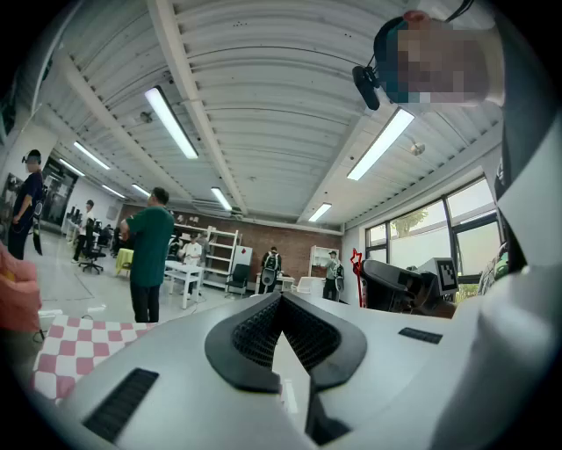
**pixel (232, 163) further from lens than the brick back wall at (294, 242)
(Y/N)**
N

**Straight-line distance, the brick back wall at (294, 242) to pixel (180, 192) (metres)?**
The Euclidean distance from the brick back wall at (294, 242) to pixel (180, 192) measures 4.17 meters.

**Does pixel (289, 264) or pixel (178, 170) sit farther from the camera?**
Comparing pixel (289, 264) with pixel (178, 170), the object at greater depth is pixel (289, 264).

**Quick one: depth of pixel (292, 232) (metres)?**
As far as I can tell, pixel (292, 232) is 4.73 meters from the camera.

**Guess how far pixel (229, 171) is from the lens. Measure in metres.**
The depth of pixel (229, 171) is 2.66 meters.

